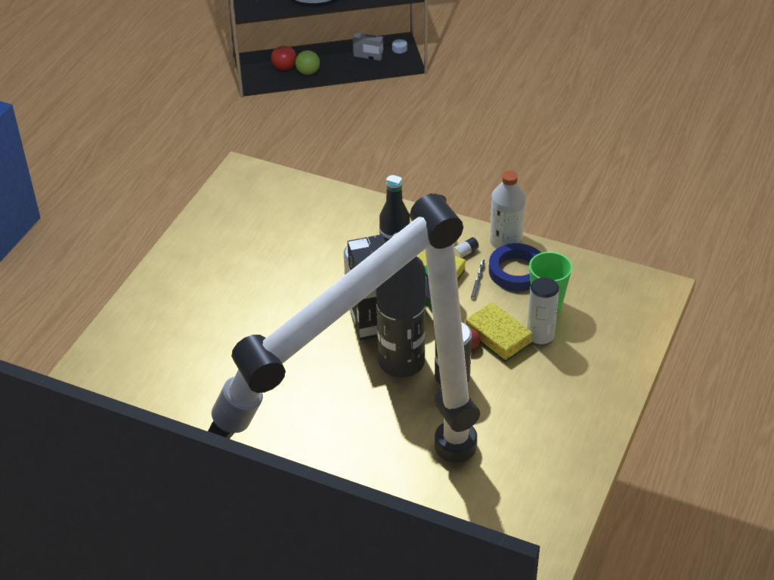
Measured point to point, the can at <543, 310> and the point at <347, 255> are 1.3 feet apart.
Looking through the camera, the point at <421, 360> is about 8.6 feet away.
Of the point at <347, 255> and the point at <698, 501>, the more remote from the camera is the point at <698, 501>.
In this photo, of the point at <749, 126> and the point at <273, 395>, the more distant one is the point at <749, 126>.
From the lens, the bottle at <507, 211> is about 9.2 feet away.
